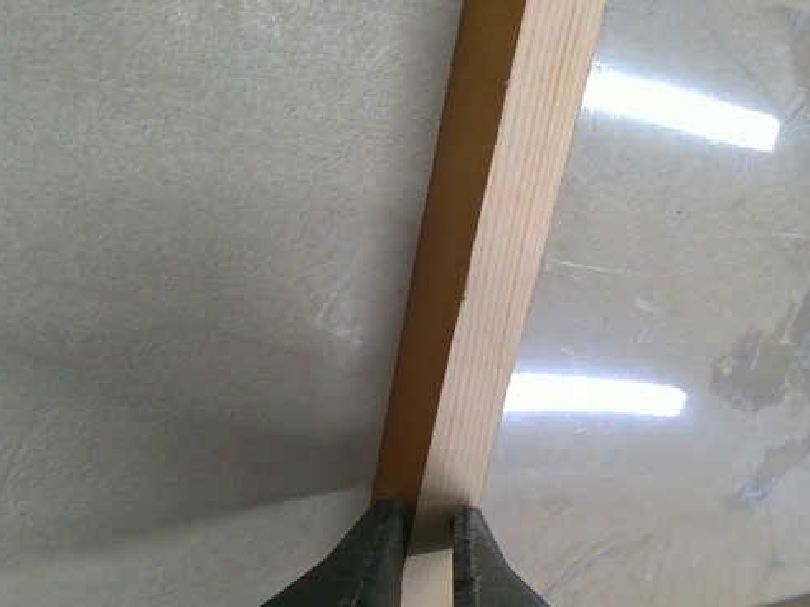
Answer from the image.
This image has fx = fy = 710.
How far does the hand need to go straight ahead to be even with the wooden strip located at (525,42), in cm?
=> 3.7 centimeters
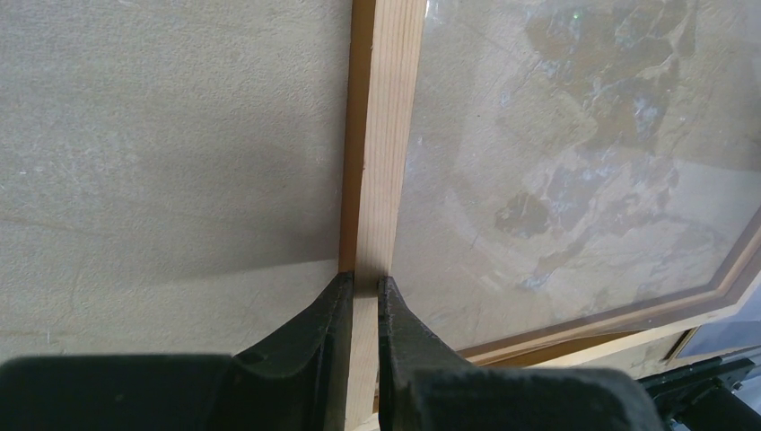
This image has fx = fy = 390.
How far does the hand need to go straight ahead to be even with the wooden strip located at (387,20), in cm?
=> 3.8 centimeters
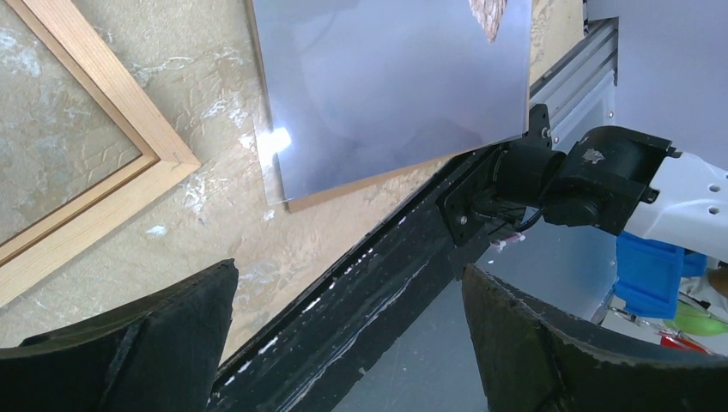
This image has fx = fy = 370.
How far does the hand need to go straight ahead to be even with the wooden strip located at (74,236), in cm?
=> 2.8 centimeters
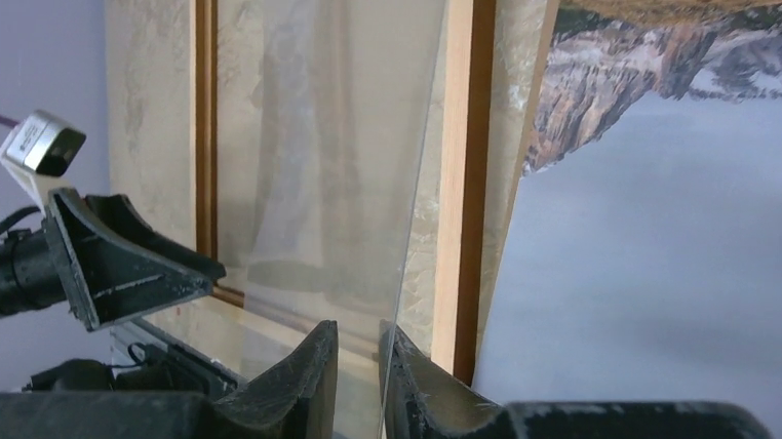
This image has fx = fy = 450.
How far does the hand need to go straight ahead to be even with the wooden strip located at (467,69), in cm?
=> 13.5 centimeters
